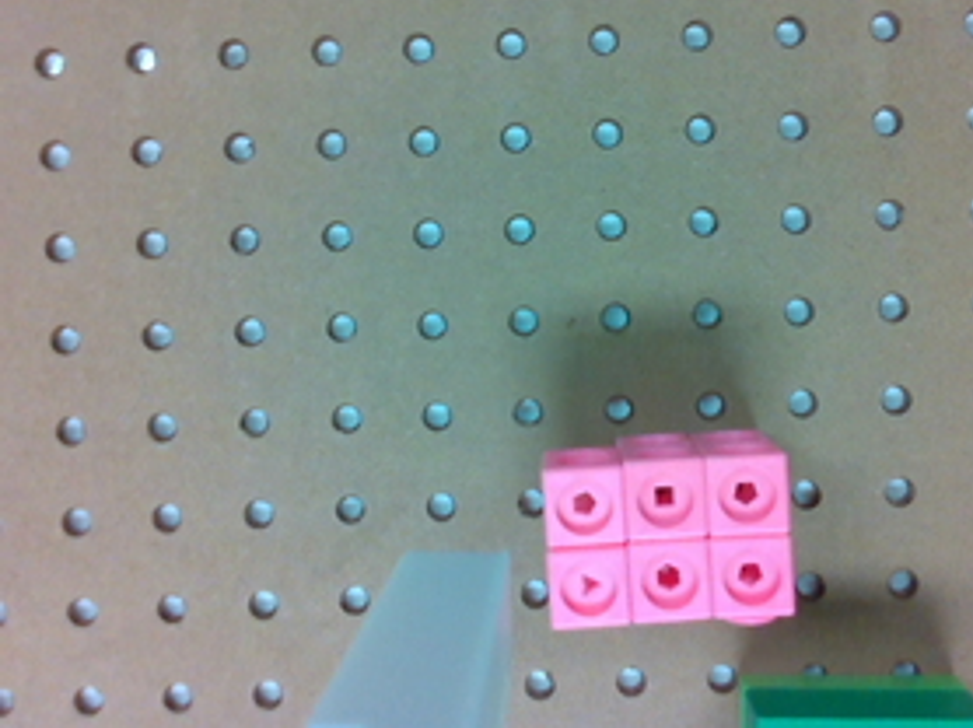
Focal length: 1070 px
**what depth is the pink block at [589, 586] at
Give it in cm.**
The pink block at [589, 586] sits about 25.4 cm away.

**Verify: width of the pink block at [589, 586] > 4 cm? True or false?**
false

